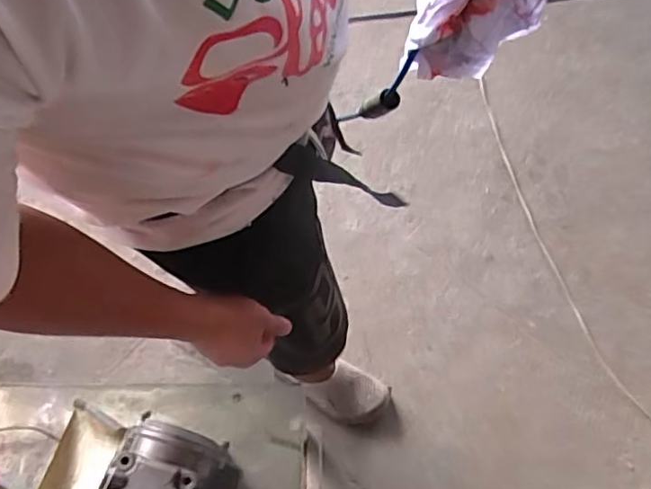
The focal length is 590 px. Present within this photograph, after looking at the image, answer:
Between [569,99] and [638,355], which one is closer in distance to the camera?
[638,355]

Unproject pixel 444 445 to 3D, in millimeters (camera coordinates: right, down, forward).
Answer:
(248, 417, 1226)

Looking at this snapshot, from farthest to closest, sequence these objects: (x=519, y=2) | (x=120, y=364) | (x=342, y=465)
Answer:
1. (x=120, y=364)
2. (x=342, y=465)
3. (x=519, y=2)

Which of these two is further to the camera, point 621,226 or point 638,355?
point 621,226

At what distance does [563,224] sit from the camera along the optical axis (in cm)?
142.5

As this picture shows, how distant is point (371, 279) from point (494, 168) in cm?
44.0

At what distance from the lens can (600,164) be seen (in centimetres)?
148.4

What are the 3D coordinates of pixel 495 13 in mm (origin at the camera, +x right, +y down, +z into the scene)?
(194, -263, 661)

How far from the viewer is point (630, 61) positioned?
1622 millimetres

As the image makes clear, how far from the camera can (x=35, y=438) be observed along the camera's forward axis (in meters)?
0.711

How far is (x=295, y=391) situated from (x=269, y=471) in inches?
3.74

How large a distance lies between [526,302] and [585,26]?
87.7cm

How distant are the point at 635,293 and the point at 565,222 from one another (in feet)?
0.750

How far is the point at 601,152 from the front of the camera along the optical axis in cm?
150.4

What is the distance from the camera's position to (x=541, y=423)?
121.8 cm

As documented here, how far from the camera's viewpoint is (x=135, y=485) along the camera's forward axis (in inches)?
22.70

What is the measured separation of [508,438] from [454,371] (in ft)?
0.562

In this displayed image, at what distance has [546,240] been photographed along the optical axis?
141.1 cm

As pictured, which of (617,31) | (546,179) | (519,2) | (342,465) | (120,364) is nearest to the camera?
(519,2)

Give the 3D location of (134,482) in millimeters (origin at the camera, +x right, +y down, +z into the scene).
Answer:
(-181, 226, 579)

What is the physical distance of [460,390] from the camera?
1266mm

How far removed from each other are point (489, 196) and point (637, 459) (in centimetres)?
66.7

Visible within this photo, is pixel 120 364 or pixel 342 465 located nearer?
pixel 342 465
